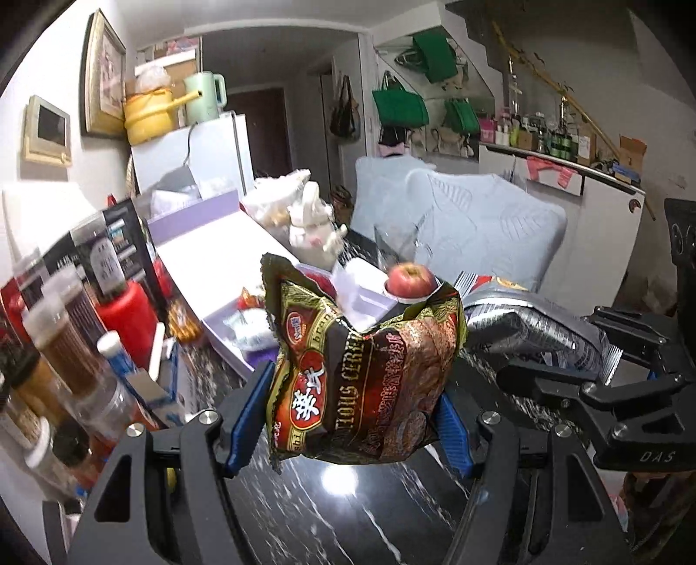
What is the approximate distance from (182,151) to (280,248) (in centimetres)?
75.1

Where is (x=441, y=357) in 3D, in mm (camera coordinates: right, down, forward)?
(32, 22, 84)

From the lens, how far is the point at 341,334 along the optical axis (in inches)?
3.13

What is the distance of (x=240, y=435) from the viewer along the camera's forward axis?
6.9 centimetres

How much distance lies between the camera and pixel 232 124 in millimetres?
844

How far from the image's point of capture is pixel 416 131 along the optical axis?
184.3 cm

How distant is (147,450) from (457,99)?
2859mm

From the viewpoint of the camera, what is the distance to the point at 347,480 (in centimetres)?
22.4

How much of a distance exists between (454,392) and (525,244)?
1.565ft

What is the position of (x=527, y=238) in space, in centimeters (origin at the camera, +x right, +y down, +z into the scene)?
(35.2, -10.8, 42.4)

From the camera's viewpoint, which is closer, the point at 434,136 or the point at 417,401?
the point at 417,401

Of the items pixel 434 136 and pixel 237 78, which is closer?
pixel 434 136

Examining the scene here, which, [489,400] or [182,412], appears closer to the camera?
[182,412]

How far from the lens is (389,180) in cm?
92.5

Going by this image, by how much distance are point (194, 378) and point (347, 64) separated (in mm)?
2493

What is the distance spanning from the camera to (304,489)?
216 millimetres

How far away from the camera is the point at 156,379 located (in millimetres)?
228
